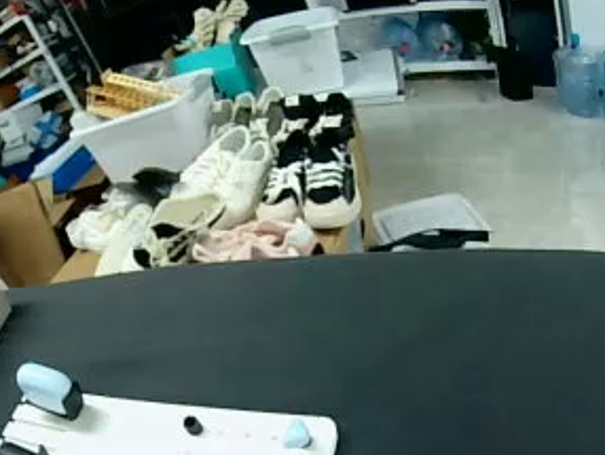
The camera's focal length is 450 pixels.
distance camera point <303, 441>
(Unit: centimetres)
25.5 cm

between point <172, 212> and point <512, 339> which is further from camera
Point <172, 212>

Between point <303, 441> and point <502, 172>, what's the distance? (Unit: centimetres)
197.2 cm

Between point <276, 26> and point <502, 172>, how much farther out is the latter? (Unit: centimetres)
51.0 cm

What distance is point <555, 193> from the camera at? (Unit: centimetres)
174.4 cm

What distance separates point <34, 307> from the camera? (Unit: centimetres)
48.1 cm

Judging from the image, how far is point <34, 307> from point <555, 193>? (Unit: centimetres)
194.6 cm

